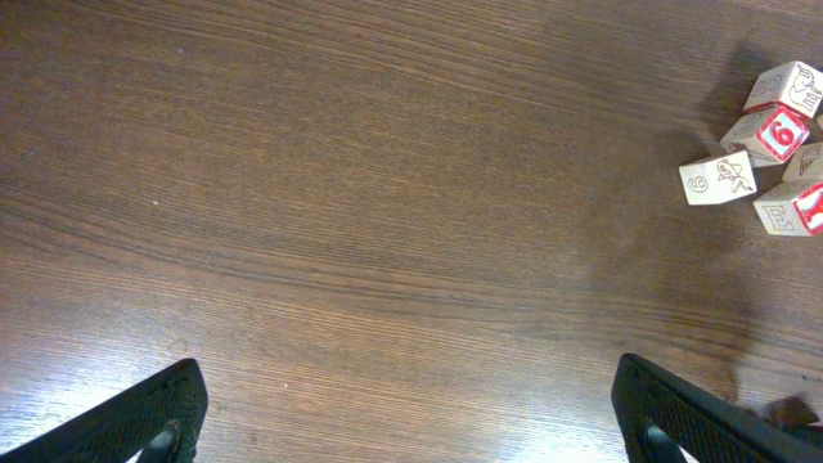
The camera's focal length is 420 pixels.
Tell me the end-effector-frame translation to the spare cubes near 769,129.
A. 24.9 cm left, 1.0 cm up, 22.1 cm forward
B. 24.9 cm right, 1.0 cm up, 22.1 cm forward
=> B
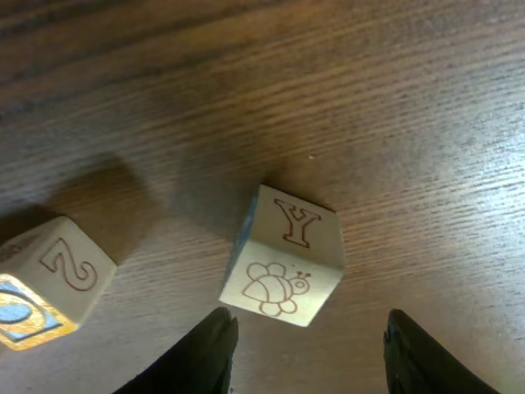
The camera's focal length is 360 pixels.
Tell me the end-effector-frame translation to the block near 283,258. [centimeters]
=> 0.7 cm left, 1.1 cm up, 1.5 cm forward.
